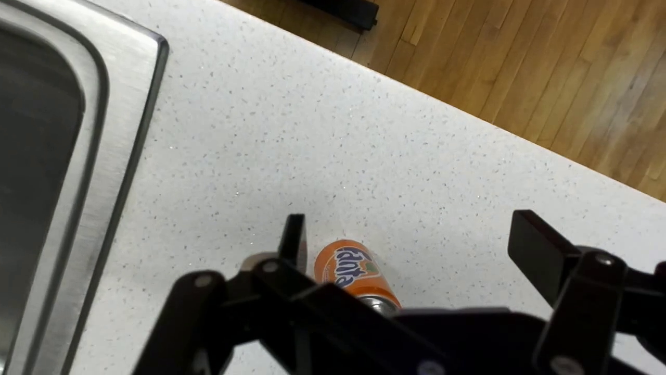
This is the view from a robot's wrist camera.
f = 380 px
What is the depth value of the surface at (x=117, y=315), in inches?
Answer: 13.6 in.
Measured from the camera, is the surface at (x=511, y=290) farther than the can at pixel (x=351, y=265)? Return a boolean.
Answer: True
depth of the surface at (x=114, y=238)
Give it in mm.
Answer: 331 mm.
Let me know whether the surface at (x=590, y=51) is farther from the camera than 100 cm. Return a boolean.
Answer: True
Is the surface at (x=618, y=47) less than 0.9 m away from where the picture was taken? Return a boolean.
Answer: False
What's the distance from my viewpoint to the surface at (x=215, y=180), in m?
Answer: 0.333 m.
